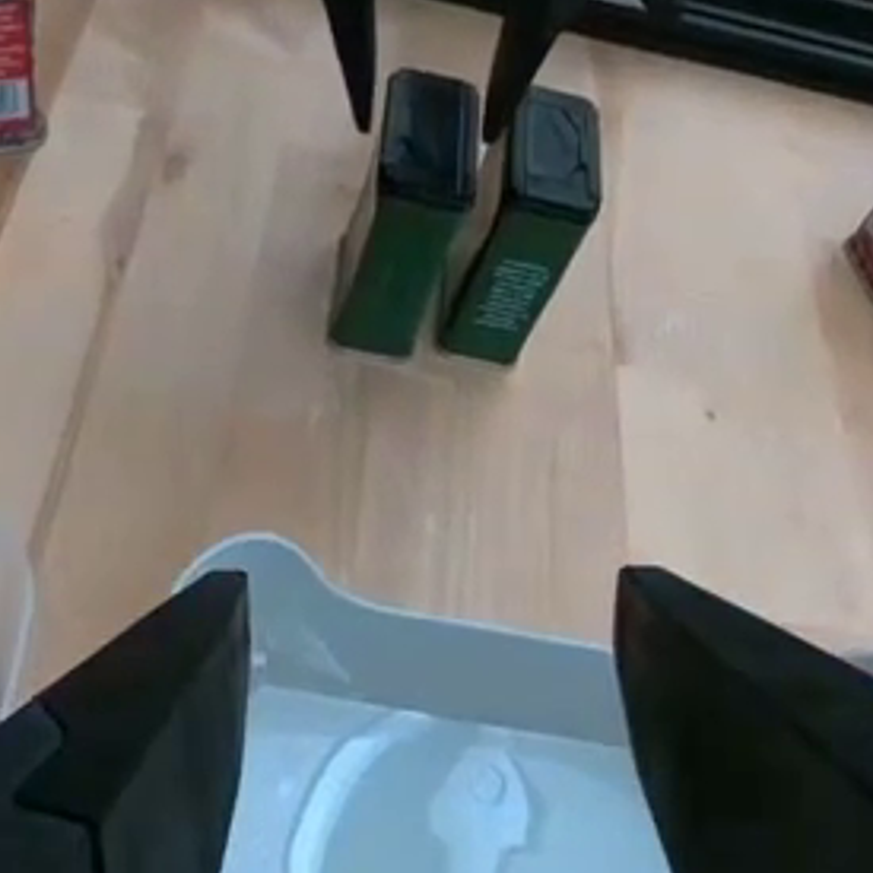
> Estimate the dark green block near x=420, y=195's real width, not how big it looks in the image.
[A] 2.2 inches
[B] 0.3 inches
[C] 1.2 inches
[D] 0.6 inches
[C]
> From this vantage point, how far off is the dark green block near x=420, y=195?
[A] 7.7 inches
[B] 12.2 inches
[B]
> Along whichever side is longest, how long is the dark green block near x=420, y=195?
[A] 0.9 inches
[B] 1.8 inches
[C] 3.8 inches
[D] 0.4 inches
[C]
